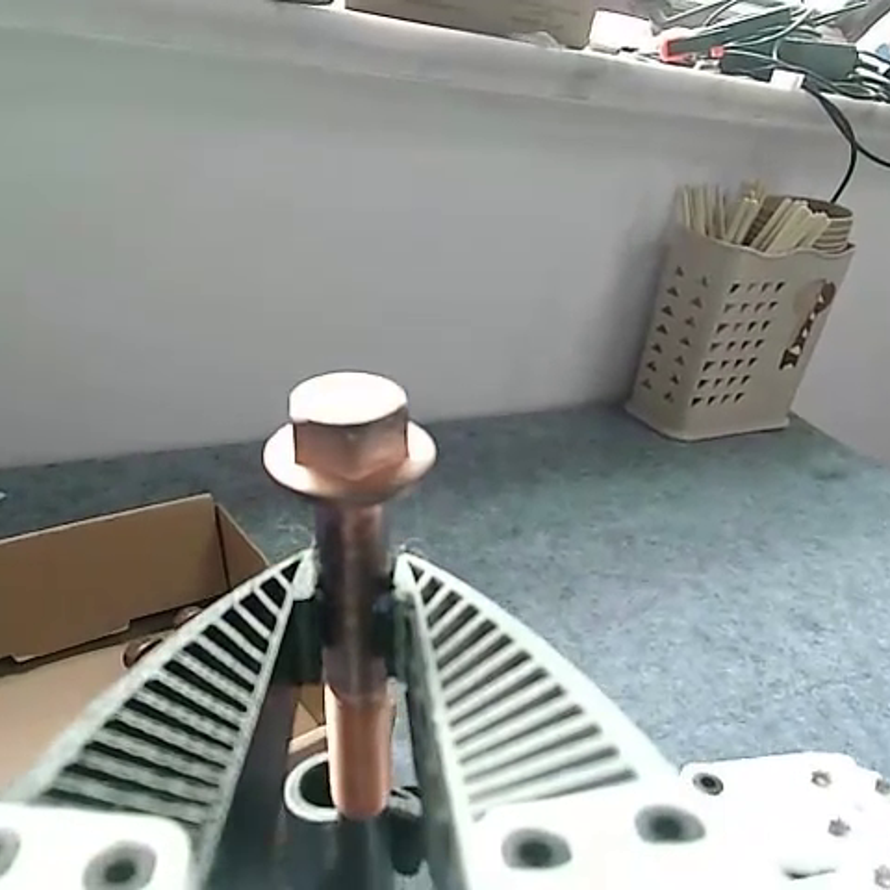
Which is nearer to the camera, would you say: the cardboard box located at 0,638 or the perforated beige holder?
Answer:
the cardboard box
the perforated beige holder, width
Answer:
139 mm
